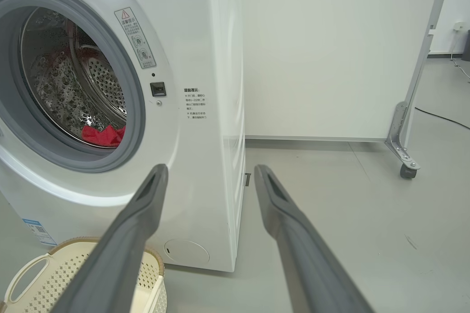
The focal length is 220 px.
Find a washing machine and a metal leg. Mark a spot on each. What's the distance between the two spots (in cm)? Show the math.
Washing machine: at (91, 74), depth ≈ 72.3 cm
Metal leg: at (409, 168), depth ≈ 70.8 cm
Difference in the image plane ≈ 109.5 cm
Depth difference = 72.3 - 70.8 = 1.5 cm
Distance = √(difference in the image plane² + depth difference²) = √(109.5² + 1.5²) = 109.5 cm
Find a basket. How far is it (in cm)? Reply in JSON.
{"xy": [65, 258], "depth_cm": 48.7}
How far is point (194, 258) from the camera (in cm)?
51.1
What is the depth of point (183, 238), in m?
0.48
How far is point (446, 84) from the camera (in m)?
1.41
